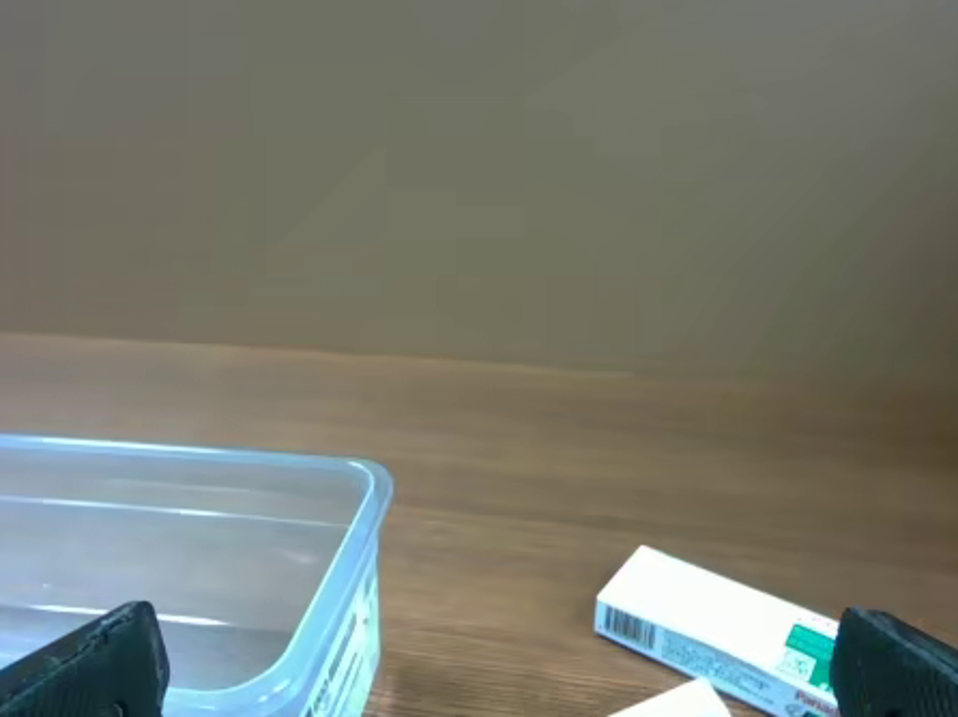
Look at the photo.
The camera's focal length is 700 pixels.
[INFO] the container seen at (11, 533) L/R of the gripper: left
[INFO] the container forward separation from the gripper tips along the gripper's axis: 7.8 inches
